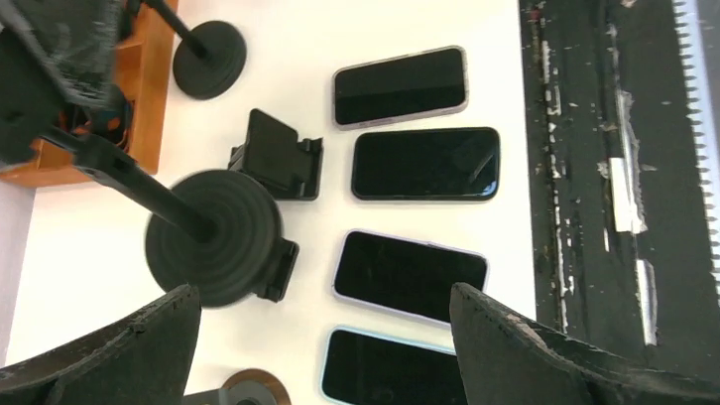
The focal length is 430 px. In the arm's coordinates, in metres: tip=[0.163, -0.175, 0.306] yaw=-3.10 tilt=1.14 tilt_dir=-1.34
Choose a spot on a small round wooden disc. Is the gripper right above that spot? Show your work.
Small round wooden disc: at (253, 374)
Spot straight below the gripper: (443, 320)
Offset right in the picture ≈ -0.207 m
Offset up in the picture ≈ -0.054 m
Picture right, in the arm's axes = (cos(yaw), sin(yaw)) = (cos(-3.10), sin(-3.10)) = (-0.999, -0.042)
Picture up, in the arm's axes = (-sin(yaw), cos(yaw)) = (0.042, -0.999)
Move = offset right · picture right + offset up · picture up = -0.207 · (-0.999, -0.042) + (-0.054) · (0.042, -0.999) = (0.205, 0.063) m
New position = tip + move = (0.163, -0.175) + (0.205, 0.063) = (0.368, -0.112) m
Length of the move = √(0.205² + 0.063²) = 0.214 m
Lined up (within 0.02 m)? 0.214 ≥ 0.02, so no
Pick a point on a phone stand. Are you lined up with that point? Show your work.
Phone stand: at (280, 159)
Spot straight below the gripper: (443, 320)
Offset right in the picture ≈ -0.147 m
Offset up in the picture ≈ 0.167 m
Picture right, in the arm's axes = (cos(yaw), sin(yaw)) = (cos(-3.10), sin(-3.10)) = (-0.999, -0.042)
Picture up, in the arm's axes = (-sin(yaw), cos(yaw)) = (0.042, -0.999)
Move = offset right · picture right + offset up · picture up = -0.147 · (-0.999, -0.042) + 0.167 · (0.042, -0.999) = (0.154, -0.161) m
New position = tip + move = (0.163, -0.175) + (0.154, -0.161) = (0.317, -0.336) m
Length of the move = √(0.154² + (-0.161)²) = 0.223 m
Lined up (within 0.02 m)? 0.223 ≥ 0.02, so no
